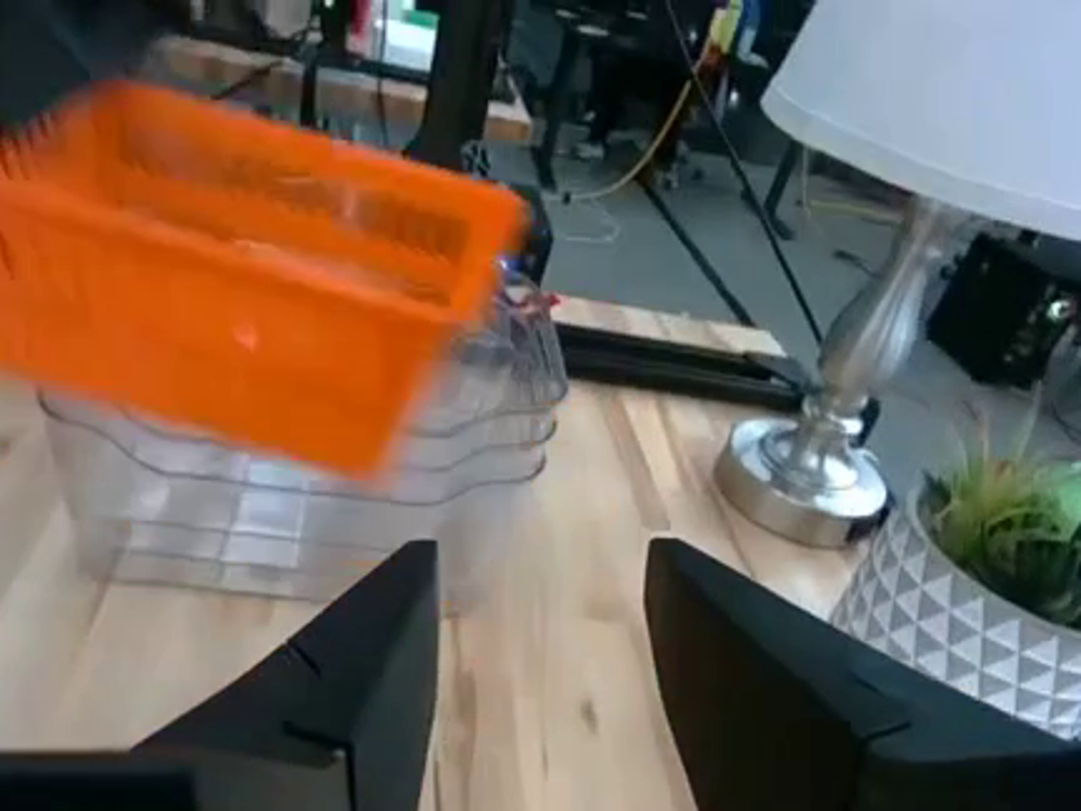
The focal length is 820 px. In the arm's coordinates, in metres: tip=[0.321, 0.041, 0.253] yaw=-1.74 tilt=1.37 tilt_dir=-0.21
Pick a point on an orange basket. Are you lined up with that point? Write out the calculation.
Orange basket: pixel (198, 264)
Spot straight below the gripper: below the image
Gap right in the image ≈ -0.071 m
Gap up in the image ≈ 0.077 m
Image right, in the arm's axes = (cos(yaw), sin(yaw)) = (cos(-1.74), sin(-1.74)) = (-0.168, -0.986)
Image up, in the arm's axes = (-sin(yaw), cos(yaw)) = (0.986, -0.168)
Move = gap right × image right + gap up × image up = -0.071 × (-0.168, -0.986) + 0.077 × (0.986, -0.168) = (0.088, 0.057) m
Target = tip + move = (0.321, 0.041) + (0.088, 0.057) = (0.409, 0.098) m
Length of the move = √(0.088² + 0.057²) = 0.105 m
Lined up (within 0.02 m)? 0.105 ≥ 0.02, so no
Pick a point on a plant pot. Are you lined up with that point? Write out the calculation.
Plant pot: pixel (1044, 672)
Spot straight below the gripper: below the image
Gap right in the image ≈ 0.290 m
Gap up in the image ≈ 0.183 m
Image right, in the arm's axes = (cos(yaw), sin(yaw)) = (cos(-1.74), sin(-1.74)) = (-0.168, -0.986)
Image up, in the arm's axes = (-sin(yaw), cos(yaw)) = (0.986, -0.168)
Move = gap right × image right + gap up × image up = 0.290 × (-0.168, -0.986) + 0.183 × (0.986, -0.168) = (0.132, -0.317) m
Target = tip + move = (0.321, 0.041) + (0.132, -0.317) = (0.453, -0.276) m
Length of the move = √(0.132² + (-0.317)²) = 0.343 m
Lined up (within 0.02 m)? 0.343 ≥ 0.02, so no
